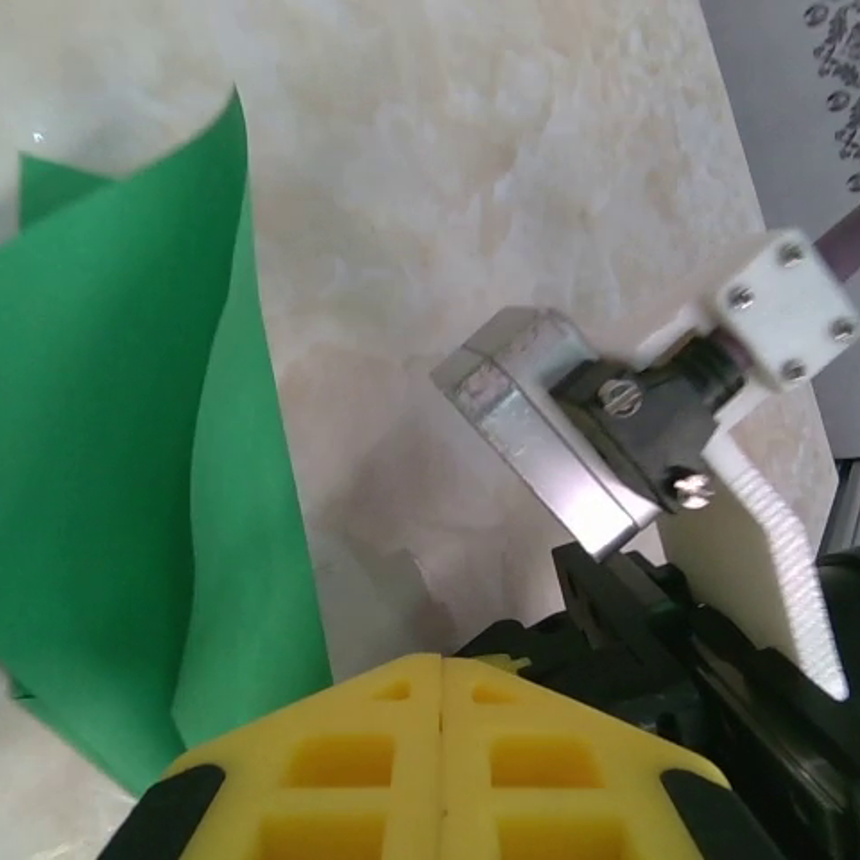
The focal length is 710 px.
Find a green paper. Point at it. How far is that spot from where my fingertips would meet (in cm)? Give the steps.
Where the fingertips would meet: at (442, 693), depth ≈ 9.4 cm
Green paper: at (86, 493), depth ≈ 12.3 cm
Forward = object depth - fingertip depth = 12.3 - 9.4 = 2.9 cm
Right of the fingertips ≈ -6.2 cm
Down from the fingertips ≈ -2.4 cm
Distance = sqrt(forward^2 + right^2 + down^2) = sqrt(2.9^2 + (-6.2)^2 + (-2.4)^2) = 7.3 cm
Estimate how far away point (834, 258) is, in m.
0.10
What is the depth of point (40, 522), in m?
0.12
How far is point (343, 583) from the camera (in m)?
0.16
